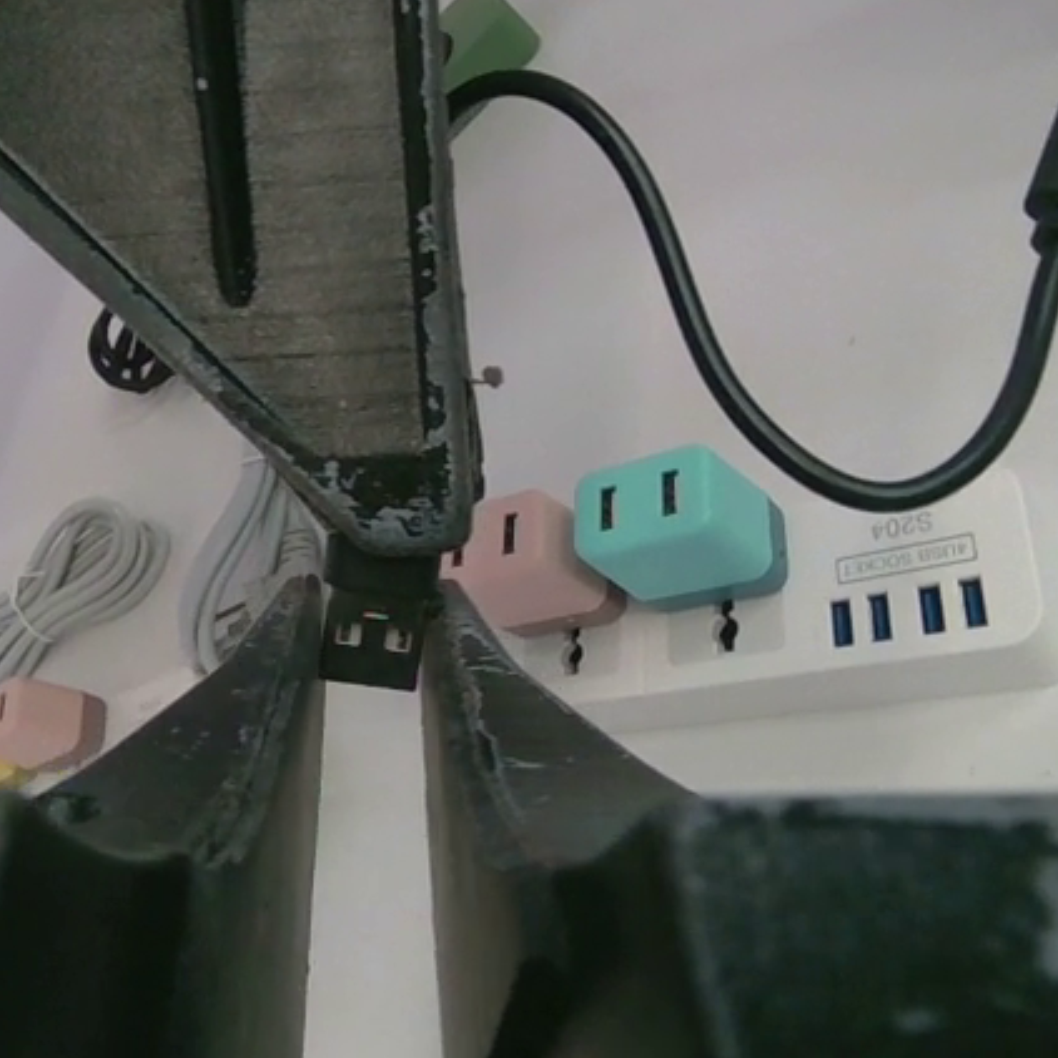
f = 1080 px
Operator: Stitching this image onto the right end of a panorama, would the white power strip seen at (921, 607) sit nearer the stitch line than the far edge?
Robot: No.
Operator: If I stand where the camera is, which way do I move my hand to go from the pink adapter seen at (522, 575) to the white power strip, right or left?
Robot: Right.
